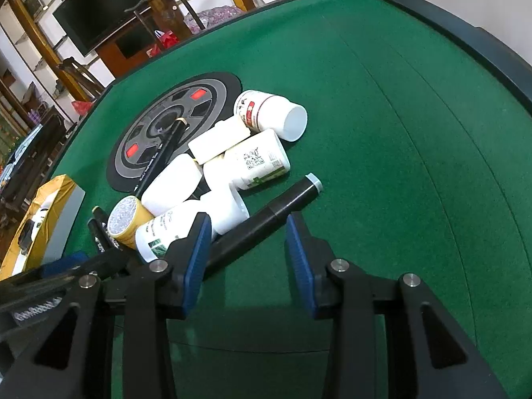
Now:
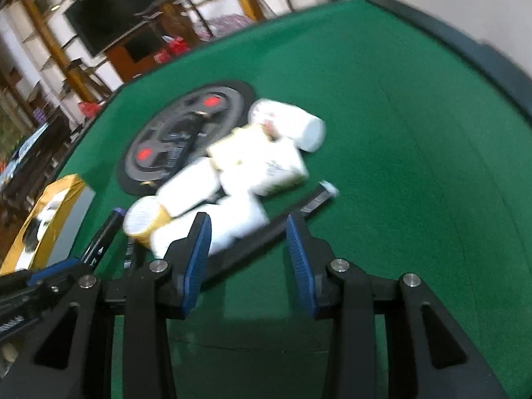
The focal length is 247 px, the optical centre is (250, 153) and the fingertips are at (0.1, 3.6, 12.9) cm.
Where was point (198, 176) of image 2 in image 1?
[182, 171]
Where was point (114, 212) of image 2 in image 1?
[102, 211]
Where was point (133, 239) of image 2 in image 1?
[114, 239]
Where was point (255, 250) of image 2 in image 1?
[238, 247]
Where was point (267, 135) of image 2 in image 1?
[248, 126]
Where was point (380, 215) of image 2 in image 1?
[369, 207]
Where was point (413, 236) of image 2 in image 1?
[404, 229]
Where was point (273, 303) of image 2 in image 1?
[261, 302]
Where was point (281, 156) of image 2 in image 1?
[263, 147]
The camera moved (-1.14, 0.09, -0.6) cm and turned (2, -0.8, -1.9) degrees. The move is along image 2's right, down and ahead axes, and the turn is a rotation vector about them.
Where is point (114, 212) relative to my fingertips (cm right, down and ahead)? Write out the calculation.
Match in image 1: (102, 211)
Lens distortion: too large to triangulate
Estimated depth ≈ 21.0 cm
Right of the camera ≈ -13.3 cm
Down from the camera ≈ 5.7 cm
Offset = (right, down, depth) - fingertips = (-13.3, 5.7, 21.0) - (0.1, 3.6, 12.9) = (-13.4, 2.1, 8.1) cm
Would the fingertips close on that exact spot? no
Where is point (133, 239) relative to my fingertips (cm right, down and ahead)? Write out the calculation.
Match in image 1: (114, 239)
Lens distortion: too large to triangulate
Estimated depth ≈ 19.3 cm
Right of the camera ≈ -10.4 cm
Down from the camera ≈ 7.7 cm
Offset = (right, down, depth) - fingertips = (-10.4, 7.7, 19.3) - (0.1, 3.6, 12.9) = (-10.5, 4.1, 6.4) cm
Would the fingertips close on that exact spot? no
